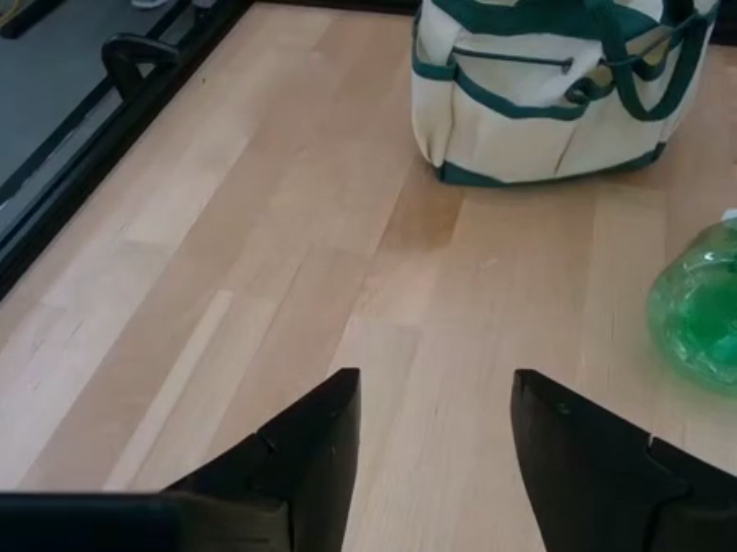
Pointing the TCP at the green handle strap at (695, 25) means moving it in the image up.
Pointing the TCP at the bag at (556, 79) means moving it in the image up.
Along the tool axis, the bag sits beyond the tool tip by 237 millimeters.
Along the camera's viewing axis, the green handle strap at (695, 25) is 294 millimeters out.
The left-right offset of the bag with respect to the end effector is 89 millimeters right.
For the fingers to line up with the green handle strap at (695, 25), the hand should shift 163 millimeters right.
